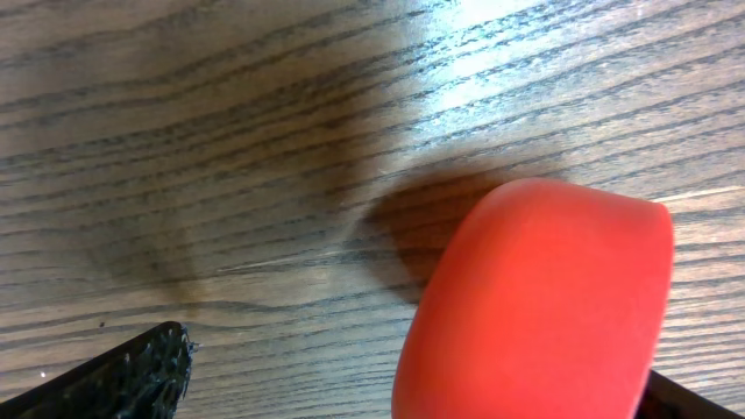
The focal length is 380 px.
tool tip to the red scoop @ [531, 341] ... 4.5 centimeters
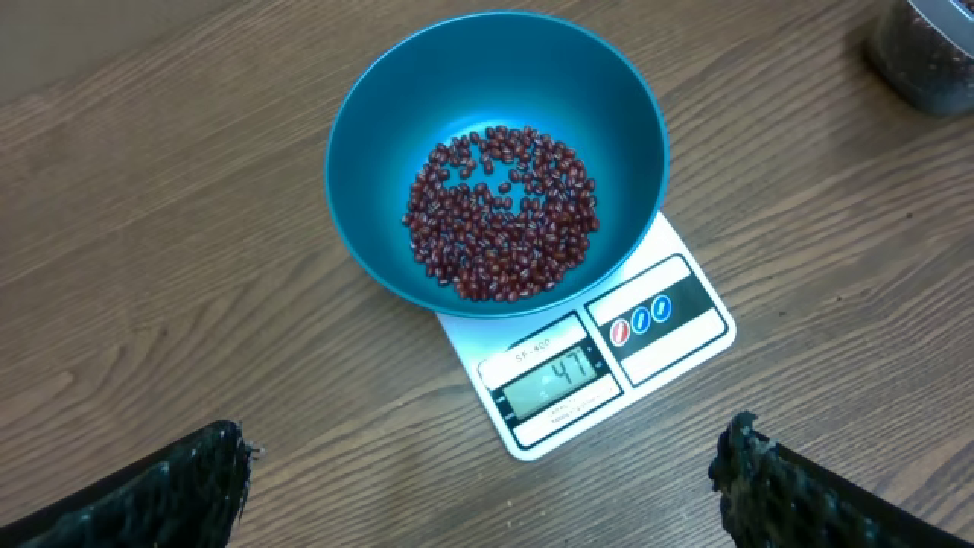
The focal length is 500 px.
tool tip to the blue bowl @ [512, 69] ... 25.0 centimeters
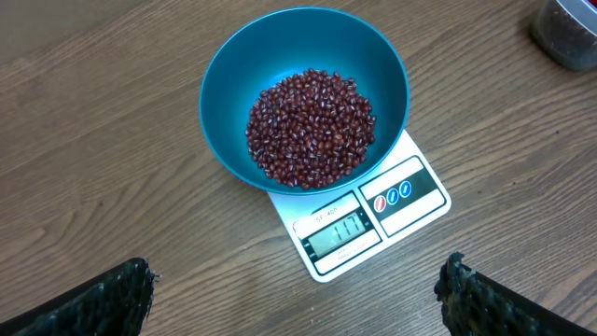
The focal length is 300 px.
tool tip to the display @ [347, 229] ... 20.0 centimeters
